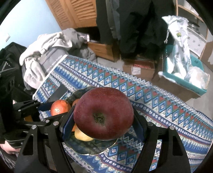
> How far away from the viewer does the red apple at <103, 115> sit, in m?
Roughly 0.070 meters.
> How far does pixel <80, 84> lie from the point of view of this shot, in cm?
Roughly 38.4 centimeters.
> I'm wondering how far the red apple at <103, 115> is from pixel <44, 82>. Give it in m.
Roughly 0.526 meters.
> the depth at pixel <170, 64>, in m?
Roughly 0.345 meters.
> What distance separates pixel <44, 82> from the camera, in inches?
Roughly 17.0 inches.
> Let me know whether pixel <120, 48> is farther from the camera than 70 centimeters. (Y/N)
N.
